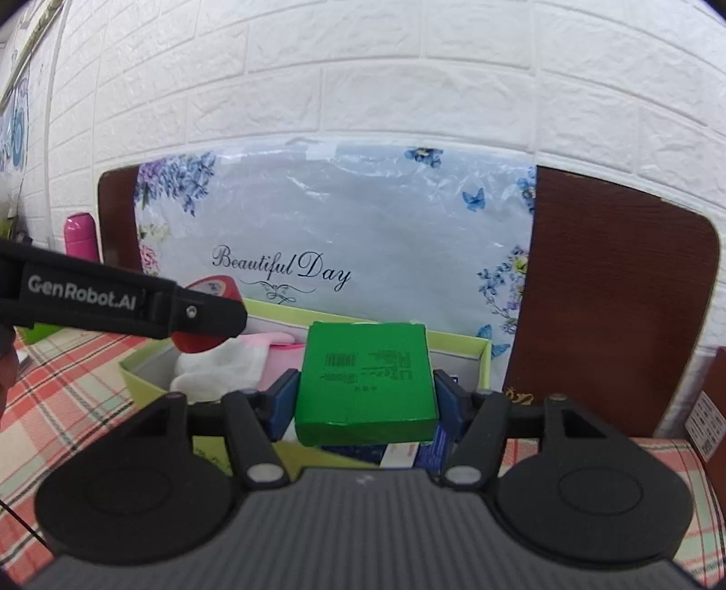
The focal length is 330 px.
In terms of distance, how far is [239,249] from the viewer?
346 millimetres

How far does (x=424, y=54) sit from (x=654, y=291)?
29.6 centimetres

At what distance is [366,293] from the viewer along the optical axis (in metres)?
0.311

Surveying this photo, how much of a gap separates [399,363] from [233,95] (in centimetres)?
35.1

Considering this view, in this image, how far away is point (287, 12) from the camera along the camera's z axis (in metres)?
0.263

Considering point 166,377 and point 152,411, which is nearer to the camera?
point 152,411

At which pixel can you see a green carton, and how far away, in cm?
[365, 388], 12.9 cm

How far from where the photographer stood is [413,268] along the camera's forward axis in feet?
0.951

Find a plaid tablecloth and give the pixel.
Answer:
(68,390)

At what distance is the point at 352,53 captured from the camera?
0.263 meters

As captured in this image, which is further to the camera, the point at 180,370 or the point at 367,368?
the point at 180,370

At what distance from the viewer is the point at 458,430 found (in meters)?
0.092

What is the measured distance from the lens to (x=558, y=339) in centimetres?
26.4

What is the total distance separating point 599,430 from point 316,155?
292 mm

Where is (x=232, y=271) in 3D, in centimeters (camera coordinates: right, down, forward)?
(-14.8, -2.5, 36.1)

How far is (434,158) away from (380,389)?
20.2cm

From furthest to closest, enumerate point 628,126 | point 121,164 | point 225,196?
point 121,164 → point 225,196 → point 628,126

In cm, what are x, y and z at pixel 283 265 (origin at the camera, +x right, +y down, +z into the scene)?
(-8.0, -2.9, 33.2)

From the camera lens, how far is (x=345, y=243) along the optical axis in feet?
0.994
